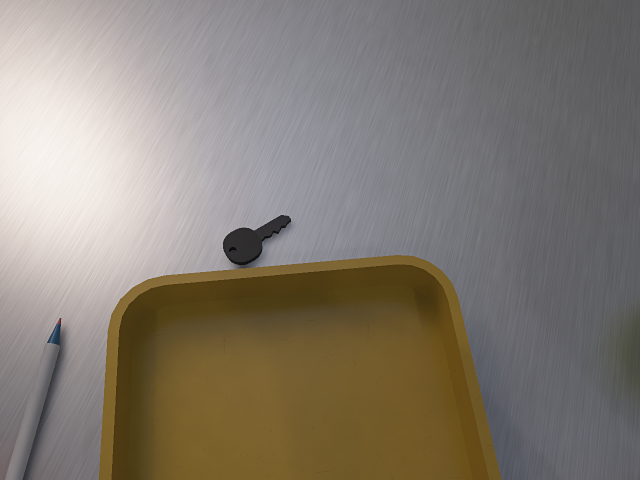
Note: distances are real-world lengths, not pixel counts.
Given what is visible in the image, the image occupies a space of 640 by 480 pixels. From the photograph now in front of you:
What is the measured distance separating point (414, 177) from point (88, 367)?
0.673 feet

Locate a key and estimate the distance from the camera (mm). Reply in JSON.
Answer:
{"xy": [251, 240], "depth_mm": 323}

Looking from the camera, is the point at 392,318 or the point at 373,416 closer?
the point at 373,416

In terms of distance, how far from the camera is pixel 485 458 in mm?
250

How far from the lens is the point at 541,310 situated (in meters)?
0.312

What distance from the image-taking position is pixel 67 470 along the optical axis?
0.269m

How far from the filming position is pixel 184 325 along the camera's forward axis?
0.300 meters

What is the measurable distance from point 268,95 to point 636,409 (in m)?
0.270

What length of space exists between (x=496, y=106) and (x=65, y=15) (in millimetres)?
296

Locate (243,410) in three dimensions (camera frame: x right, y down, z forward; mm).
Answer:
(-36, 81, 281)

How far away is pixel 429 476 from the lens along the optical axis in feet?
0.883

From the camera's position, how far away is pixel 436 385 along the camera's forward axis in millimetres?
289

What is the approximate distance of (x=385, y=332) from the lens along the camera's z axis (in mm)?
301

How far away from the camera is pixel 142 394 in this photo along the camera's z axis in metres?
0.283

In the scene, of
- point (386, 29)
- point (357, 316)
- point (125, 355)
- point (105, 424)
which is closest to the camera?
point (105, 424)

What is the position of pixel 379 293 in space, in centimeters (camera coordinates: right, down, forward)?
(3.1, 2.8, 31.1)

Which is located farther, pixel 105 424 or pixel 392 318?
pixel 392 318

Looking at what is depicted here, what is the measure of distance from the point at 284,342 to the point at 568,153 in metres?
0.209
